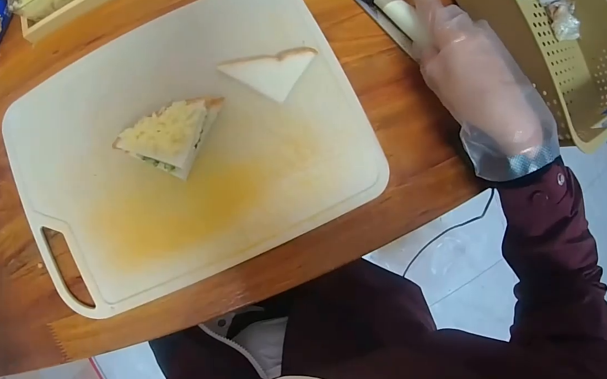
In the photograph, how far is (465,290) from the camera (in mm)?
1121

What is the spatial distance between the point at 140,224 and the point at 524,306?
379 millimetres

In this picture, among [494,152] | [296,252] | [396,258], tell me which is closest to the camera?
[494,152]

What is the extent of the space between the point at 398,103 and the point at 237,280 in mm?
219

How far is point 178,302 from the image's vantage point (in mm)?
278

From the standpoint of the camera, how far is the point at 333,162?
0.293 m

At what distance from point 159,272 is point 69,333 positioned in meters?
0.128

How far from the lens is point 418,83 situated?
0.315 meters

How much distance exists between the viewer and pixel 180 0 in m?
0.289

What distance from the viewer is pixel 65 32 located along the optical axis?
0.256 meters

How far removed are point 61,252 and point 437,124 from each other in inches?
15.22

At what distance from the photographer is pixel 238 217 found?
28.2cm

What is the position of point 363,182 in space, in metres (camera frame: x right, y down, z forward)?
(0.054, -0.006, 0.299)

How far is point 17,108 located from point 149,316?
0.827ft

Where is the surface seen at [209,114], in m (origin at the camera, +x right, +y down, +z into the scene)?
(-0.075, -0.061, 0.263)

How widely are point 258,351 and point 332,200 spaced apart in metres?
0.191

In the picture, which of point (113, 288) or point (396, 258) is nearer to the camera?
point (113, 288)

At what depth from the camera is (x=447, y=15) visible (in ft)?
0.829

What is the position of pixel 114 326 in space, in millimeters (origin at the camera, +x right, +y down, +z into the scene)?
(-175, 132, 267)

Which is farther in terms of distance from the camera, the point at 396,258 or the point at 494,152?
the point at 396,258

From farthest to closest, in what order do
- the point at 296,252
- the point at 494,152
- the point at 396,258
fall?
the point at 396,258 > the point at 296,252 > the point at 494,152

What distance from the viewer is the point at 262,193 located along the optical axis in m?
0.285
